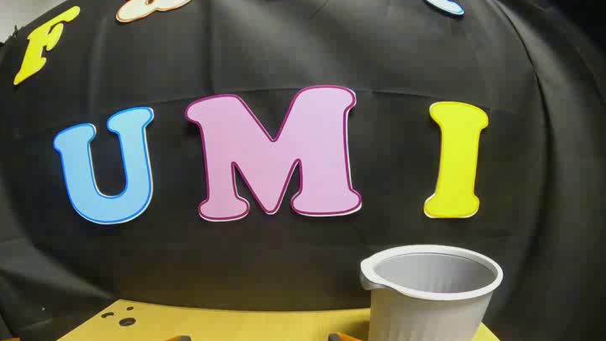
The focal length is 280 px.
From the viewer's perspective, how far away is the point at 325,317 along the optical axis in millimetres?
613

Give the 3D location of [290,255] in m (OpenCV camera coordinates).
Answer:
(-0.027, 0.234, 0.625)

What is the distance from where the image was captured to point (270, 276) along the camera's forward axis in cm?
63.0

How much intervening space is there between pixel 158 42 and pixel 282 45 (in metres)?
0.331

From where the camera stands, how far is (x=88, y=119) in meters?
0.573

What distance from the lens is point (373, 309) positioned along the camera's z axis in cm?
37.7

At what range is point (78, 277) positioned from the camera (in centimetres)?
58.4

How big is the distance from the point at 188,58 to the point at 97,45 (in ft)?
1.122

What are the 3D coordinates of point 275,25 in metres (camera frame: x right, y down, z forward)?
(-0.049, -0.422, 0.594)

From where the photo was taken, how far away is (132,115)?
0.577 meters

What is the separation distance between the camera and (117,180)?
0.583 meters

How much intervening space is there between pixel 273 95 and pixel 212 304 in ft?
2.119

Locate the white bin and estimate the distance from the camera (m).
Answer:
[431, 305], 0.279 m

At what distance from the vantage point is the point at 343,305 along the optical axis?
64.1 centimetres

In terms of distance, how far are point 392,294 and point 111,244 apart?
0.734 m
